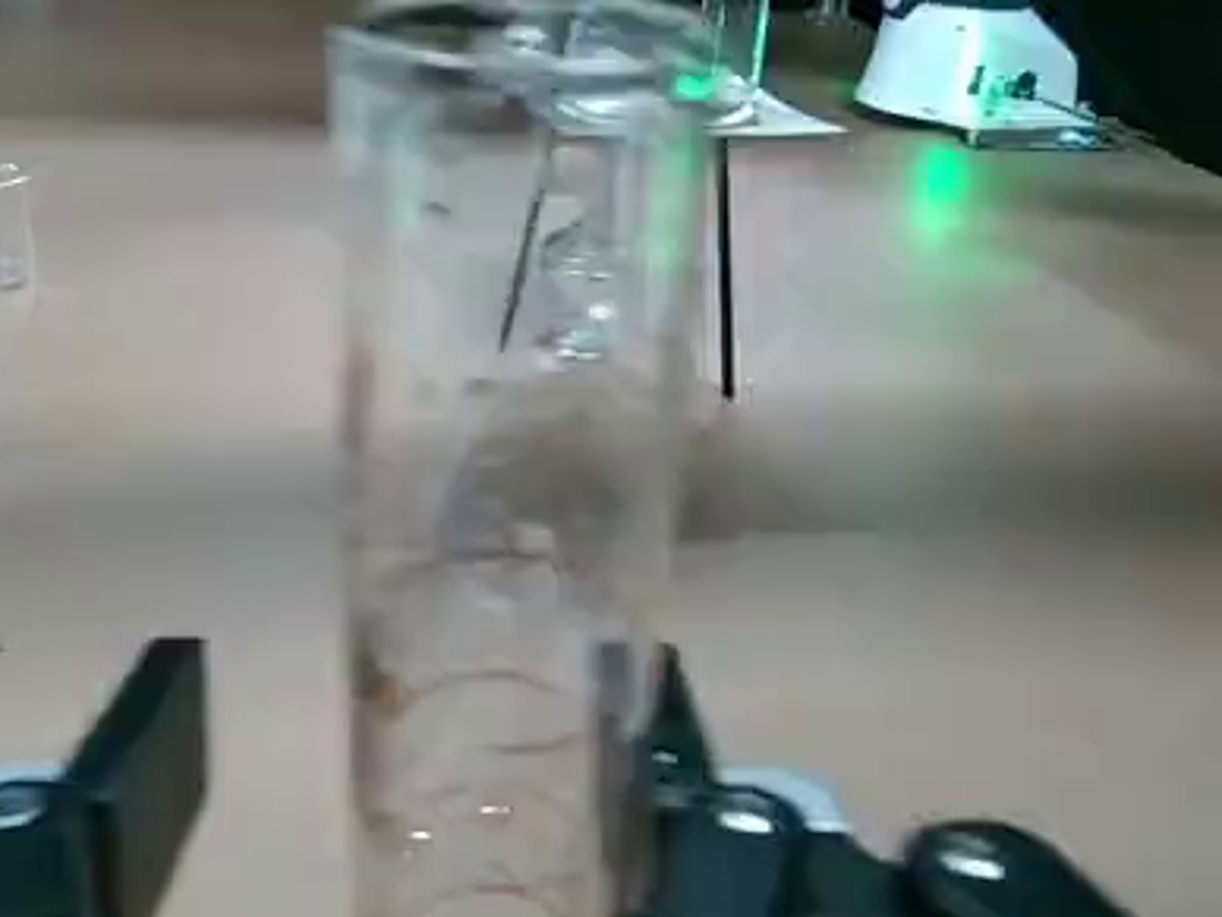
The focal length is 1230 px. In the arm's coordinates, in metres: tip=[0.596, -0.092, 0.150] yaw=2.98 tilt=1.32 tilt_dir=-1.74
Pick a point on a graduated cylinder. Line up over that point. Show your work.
Graduated cylinder: at (508, 338)
Going straight down, the gripper lands at: (416, 691)
Error right in the image ≈ 0.009 m
Error up in the image ≈ -0.018 m (measured parallel to the ground, though from here the point appears above the landing spot)
Image right, in the arm's axes = (cos(yaw), sin(yaw)) = (cos(2.98), sin(2.98)) = (-0.987, 0.161)
Image up, in the arm's axes = (-sin(yaw), cos(yaw)) = (-0.161, -0.987)
Move = error right * image right + error up * image up = 0.009 * (-0.987, 0.161) + (-0.018) * (-0.161, -0.987) = (-0.006, 0.019) m
Goal = tip + move = (0.596, -0.092) + (-0.006, 0.019) = (0.590, -0.073) m
Distance to move = sqrt((-0.006)^2 + 0.019^2) = 0.01992 m
Lined up before moving (within 0.02 m)? 0.01992 < 0.02, so yes
